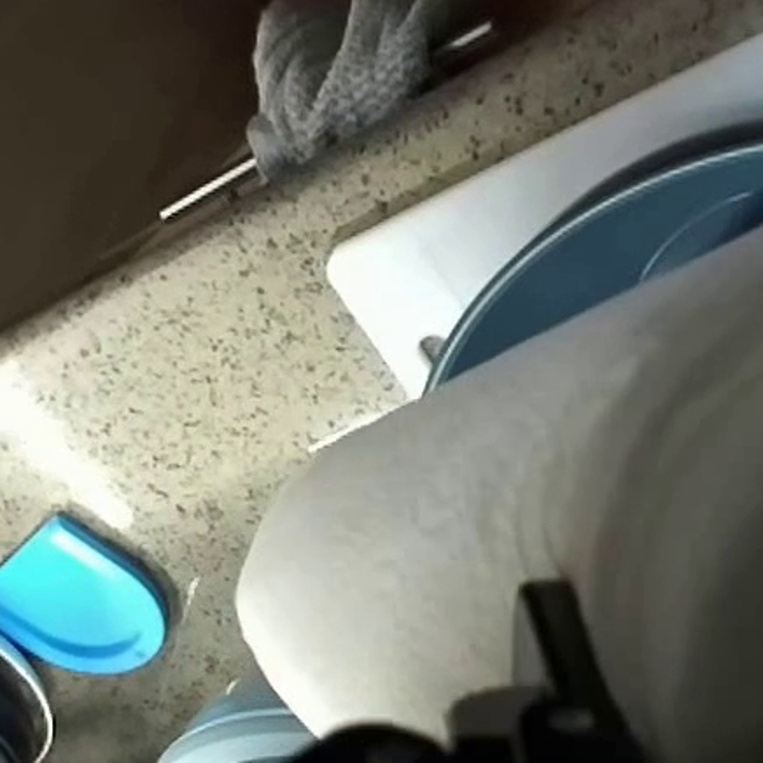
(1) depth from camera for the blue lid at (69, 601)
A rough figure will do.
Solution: I'd say 76cm.
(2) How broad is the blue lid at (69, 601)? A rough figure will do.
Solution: 10cm, roughly.
